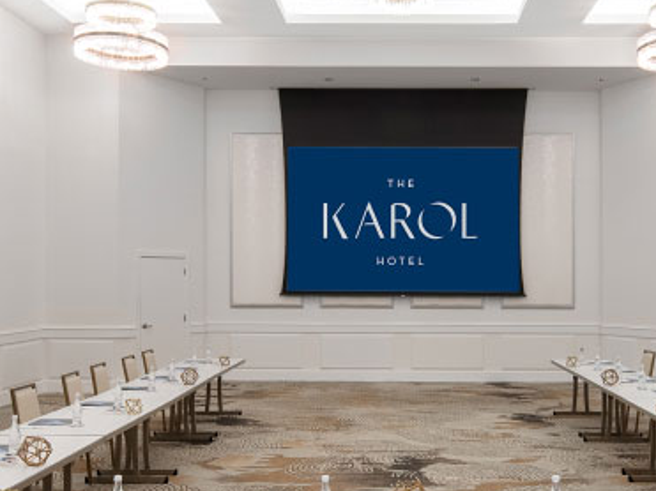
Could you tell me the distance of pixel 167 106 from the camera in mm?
14188

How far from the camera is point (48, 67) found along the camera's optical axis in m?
13.6

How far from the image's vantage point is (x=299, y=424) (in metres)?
10.7

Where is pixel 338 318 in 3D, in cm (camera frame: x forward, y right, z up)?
(1474, 20, -115)

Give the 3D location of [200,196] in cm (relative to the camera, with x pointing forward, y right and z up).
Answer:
(1475, -198, 79)

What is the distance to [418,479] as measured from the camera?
777 centimetres

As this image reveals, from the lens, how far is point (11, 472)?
5125 millimetres

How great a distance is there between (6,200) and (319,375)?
17.6 feet

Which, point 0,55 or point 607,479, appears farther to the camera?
point 0,55

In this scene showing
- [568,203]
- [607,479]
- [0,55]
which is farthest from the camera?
[568,203]

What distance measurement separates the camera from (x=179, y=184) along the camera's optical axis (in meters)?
14.4

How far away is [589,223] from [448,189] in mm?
2324

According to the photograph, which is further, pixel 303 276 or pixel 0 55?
pixel 303 276

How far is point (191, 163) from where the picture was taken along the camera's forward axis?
576 inches

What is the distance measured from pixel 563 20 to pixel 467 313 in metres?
4.99

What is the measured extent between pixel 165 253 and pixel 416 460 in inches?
263

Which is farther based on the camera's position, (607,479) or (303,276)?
(303,276)

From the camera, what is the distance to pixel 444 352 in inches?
571

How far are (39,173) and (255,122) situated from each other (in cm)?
335

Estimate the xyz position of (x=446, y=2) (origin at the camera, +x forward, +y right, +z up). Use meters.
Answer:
(12.18, 1.61, 3.28)

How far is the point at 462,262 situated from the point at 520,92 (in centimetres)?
284

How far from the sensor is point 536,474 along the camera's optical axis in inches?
315

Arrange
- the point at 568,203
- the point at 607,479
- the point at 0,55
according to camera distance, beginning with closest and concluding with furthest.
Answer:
the point at 607,479, the point at 0,55, the point at 568,203
